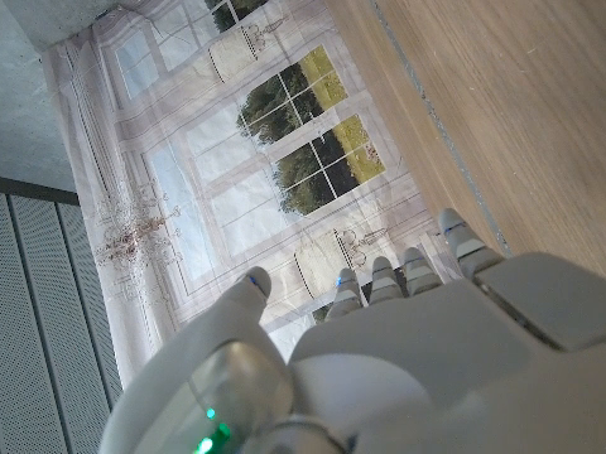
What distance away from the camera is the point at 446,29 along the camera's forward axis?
0.849 ft

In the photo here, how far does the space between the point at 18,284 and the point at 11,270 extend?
59 millimetres

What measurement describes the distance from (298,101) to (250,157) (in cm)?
17.3

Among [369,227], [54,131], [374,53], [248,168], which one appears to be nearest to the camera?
[374,53]

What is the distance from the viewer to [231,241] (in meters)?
0.694

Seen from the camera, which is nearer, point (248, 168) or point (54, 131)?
point (248, 168)

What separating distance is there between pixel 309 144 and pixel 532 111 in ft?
1.690

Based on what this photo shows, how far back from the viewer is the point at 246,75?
0.750 meters

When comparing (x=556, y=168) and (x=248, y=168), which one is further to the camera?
(x=248, y=168)

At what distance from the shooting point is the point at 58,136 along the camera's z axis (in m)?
1.319

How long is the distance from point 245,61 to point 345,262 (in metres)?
0.549

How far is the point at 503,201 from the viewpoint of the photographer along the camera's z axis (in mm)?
285

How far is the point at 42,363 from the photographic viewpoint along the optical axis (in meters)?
1.186

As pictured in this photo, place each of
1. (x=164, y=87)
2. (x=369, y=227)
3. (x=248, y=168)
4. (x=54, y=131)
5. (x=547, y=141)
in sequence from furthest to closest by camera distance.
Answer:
(x=54, y=131) > (x=164, y=87) > (x=248, y=168) > (x=369, y=227) > (x=547, y=141)

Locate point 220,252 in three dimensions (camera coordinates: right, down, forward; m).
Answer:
(-0.200, 0.059, 0.698)

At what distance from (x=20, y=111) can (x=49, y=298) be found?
72.1 cm

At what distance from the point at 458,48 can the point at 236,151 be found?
1.861ft

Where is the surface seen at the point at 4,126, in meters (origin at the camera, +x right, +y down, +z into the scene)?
(-1.166, -0.360, 1.185)

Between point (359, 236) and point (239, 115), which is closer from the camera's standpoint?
point (359, 236)

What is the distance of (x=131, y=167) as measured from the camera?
80.9 centimetres

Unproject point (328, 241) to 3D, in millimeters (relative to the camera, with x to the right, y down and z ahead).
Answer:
(60, 31, 634)

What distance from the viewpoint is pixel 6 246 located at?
50.16 inches

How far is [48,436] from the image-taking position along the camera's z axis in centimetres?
109.6
